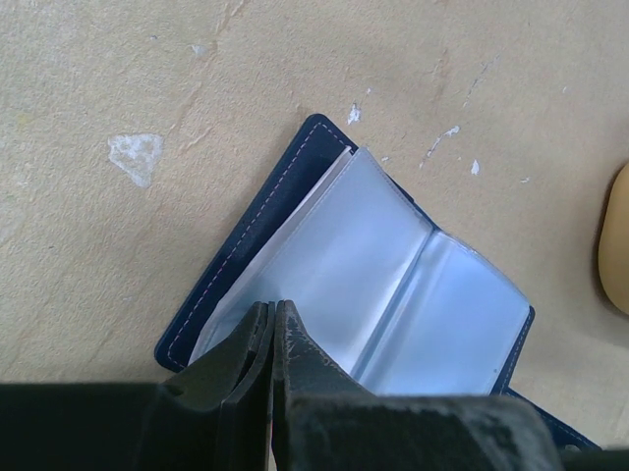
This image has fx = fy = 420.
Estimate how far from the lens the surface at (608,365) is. 267 mm
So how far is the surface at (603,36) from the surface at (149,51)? 254 mm
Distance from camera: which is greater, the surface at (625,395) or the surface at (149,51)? The surface at (625,395)
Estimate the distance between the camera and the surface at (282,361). 89 mm
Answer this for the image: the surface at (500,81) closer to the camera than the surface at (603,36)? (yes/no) Yes
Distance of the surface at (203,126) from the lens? 142 mm
